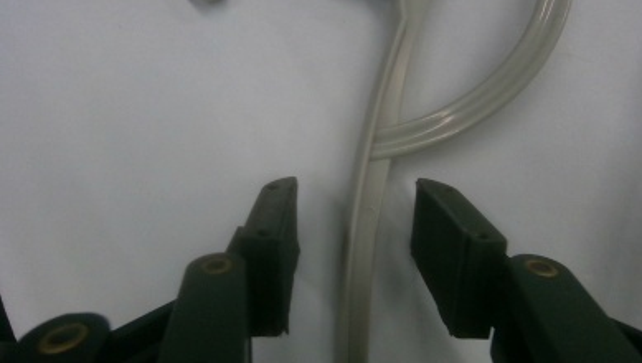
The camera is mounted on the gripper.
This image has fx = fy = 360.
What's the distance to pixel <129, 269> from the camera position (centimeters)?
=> That's 11.1 cm.
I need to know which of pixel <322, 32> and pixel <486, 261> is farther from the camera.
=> The more distant is pixel <322, 32>.
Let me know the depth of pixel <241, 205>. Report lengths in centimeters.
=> Maybe 11.4 cm.
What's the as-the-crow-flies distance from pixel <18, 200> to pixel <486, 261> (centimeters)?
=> 13.8 cm
